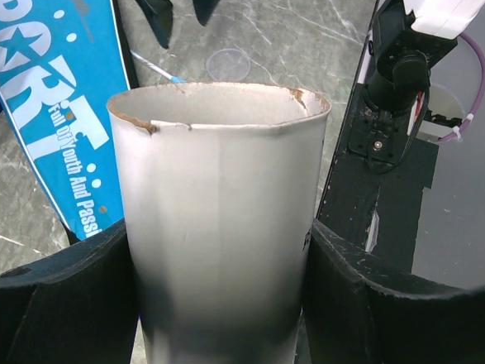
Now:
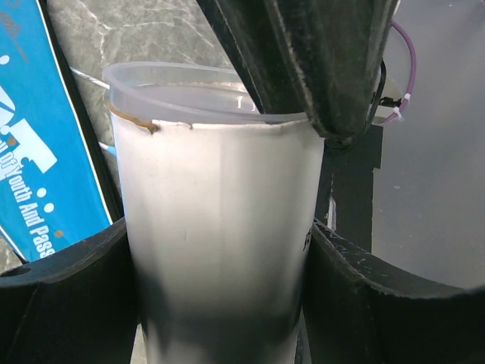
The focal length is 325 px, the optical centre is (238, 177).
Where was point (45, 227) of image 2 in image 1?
[91, 202]
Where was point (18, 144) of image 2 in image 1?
[75, 119]
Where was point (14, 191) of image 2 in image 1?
[66, 163]
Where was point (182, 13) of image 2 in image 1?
[243, 8]
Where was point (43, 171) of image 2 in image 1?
[95, 147]
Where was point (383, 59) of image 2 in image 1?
[448, 75]
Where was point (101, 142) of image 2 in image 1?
hidden
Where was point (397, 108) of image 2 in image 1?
[456, 128]
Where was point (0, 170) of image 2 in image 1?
[56, 141]
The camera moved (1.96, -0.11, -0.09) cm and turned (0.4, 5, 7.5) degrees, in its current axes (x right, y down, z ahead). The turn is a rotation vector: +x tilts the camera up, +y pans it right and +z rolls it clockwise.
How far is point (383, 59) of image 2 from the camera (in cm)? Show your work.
Same point in image 1: (448, 75)
Lens distortion: small
Corrected for the turn = (448, 75) rotated by (-0.4, -5, -7.5) degrees = (396, 59)
Shift in x = 396 - 383 = 13 px
Pixels from centre = 396 - 238 = 158 px
Depth = (focal length * move right - pixels from centre * move ahead) / shift = (325 * 1.96 - 158 * (-0.09)) / 13 = (637 - (-14.22)) / 13 = 651.22 / 13 = 50.1 cm
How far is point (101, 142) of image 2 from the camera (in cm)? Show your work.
Same point in image 1: hidden, so can't triangulate
Depth by eye ≈ 44.6 cm
